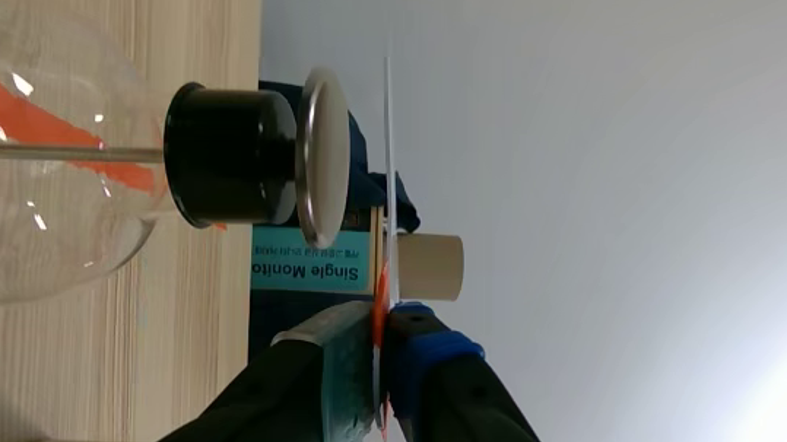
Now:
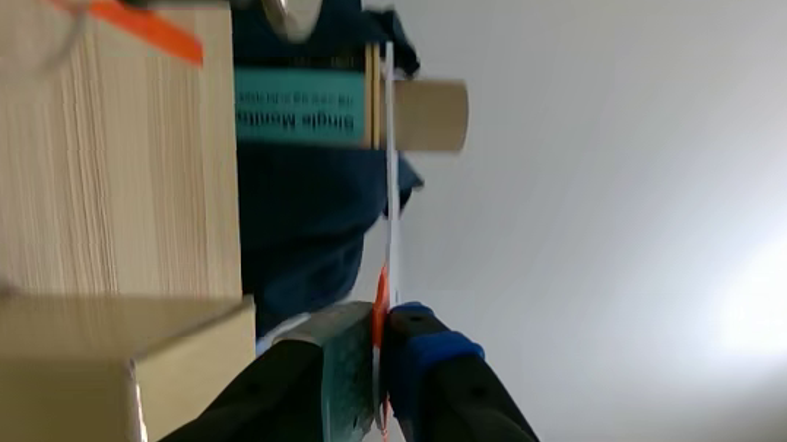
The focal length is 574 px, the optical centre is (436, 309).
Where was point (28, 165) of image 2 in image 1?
[73, 324]
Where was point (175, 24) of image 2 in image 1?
hidden
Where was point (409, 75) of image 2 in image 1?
[410, 231]
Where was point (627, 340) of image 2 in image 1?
out of view
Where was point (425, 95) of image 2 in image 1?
[424, 247]
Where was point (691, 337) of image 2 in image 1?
out of view
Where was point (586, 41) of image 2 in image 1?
[570, 197]
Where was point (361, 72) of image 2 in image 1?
[366, 231]
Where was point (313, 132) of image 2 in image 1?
[320, 281]
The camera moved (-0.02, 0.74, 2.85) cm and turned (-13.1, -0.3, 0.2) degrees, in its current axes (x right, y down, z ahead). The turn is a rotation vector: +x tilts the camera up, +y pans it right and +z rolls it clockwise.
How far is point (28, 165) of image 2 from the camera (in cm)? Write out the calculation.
Same point in image 1: (73, 324)
Lens distortion: too large to triangulate
Depth ~ 24.5 cm
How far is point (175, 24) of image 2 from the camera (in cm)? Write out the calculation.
Same point in image 1: hidden, so can't triangulate
Depth ~ 37.0 cm
